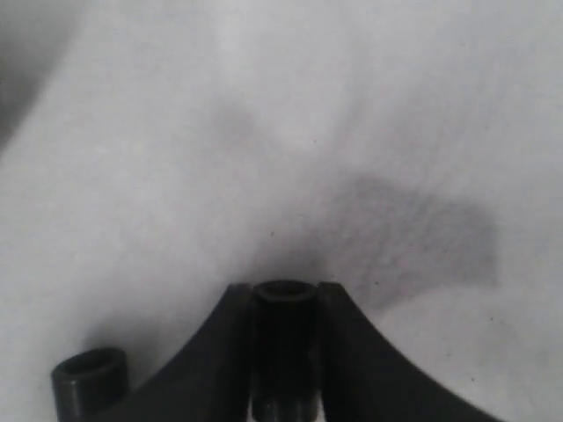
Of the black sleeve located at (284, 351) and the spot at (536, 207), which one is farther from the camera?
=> spot at (536, 207)
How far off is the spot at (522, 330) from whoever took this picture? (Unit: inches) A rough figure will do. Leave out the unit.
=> 5
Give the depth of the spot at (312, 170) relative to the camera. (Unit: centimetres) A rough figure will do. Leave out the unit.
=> 12
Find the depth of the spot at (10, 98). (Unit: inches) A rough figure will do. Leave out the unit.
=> 5
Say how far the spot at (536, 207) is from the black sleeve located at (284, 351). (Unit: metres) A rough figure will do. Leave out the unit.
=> 0.09
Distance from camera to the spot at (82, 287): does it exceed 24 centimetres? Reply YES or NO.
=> NO.
